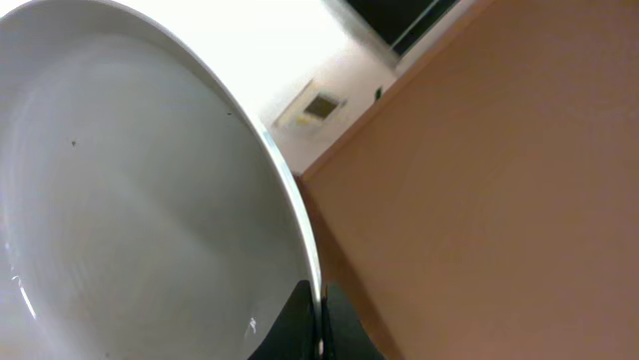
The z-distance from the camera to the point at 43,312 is 14.6 cm.
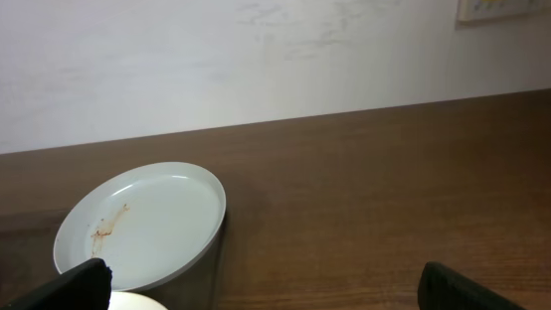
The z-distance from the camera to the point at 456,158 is 44.6 cm.
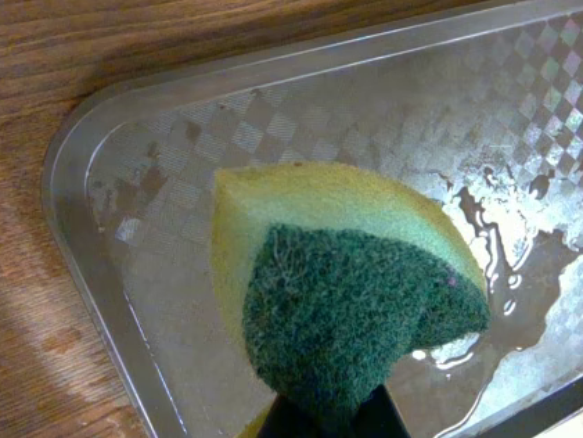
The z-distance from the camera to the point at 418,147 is 24.6 cm.
